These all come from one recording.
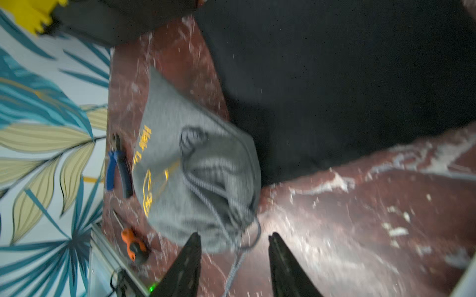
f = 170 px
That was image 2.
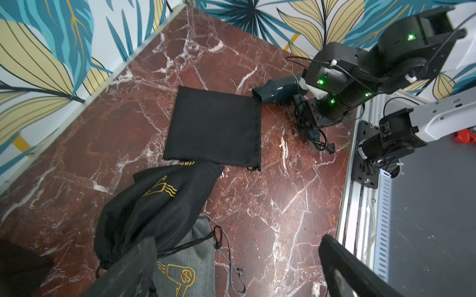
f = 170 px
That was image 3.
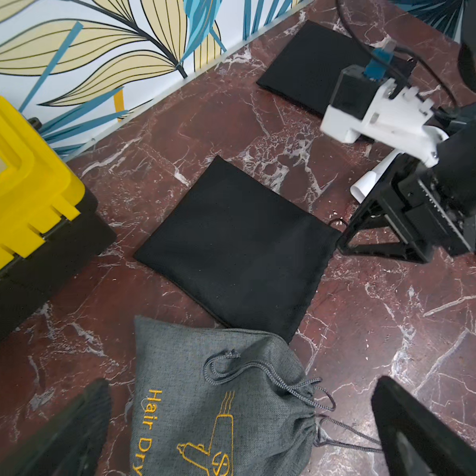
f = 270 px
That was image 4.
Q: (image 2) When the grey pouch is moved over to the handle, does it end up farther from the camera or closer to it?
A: farther
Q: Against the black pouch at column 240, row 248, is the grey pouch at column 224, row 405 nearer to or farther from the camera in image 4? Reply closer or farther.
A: closer
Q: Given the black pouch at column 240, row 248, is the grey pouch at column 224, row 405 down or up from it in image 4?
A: down
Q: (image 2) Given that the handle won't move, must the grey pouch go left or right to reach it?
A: left
